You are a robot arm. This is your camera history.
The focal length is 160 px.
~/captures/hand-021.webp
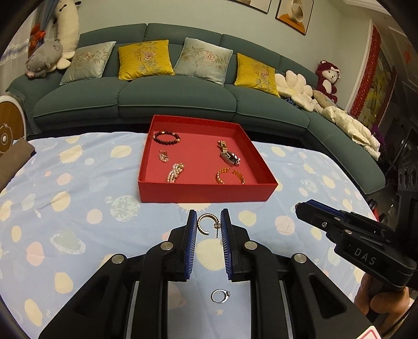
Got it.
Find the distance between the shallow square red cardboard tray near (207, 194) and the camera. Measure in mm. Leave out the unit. 262
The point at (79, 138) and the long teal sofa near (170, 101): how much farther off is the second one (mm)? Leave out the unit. 485
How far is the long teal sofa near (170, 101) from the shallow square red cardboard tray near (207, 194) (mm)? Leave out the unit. 728
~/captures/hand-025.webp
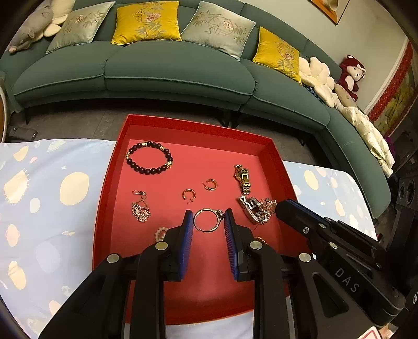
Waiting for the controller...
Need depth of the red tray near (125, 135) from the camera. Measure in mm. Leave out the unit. 196
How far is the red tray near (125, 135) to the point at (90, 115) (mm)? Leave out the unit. 840
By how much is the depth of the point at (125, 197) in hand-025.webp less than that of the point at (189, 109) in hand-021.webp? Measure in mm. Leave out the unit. 673
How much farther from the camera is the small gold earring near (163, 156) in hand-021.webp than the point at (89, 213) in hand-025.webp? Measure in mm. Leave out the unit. 185
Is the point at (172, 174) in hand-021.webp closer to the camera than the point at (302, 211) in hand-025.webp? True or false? false
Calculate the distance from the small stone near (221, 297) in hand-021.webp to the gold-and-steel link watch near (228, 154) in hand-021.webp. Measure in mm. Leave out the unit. 302
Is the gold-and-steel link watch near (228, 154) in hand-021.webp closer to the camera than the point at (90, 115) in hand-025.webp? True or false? true
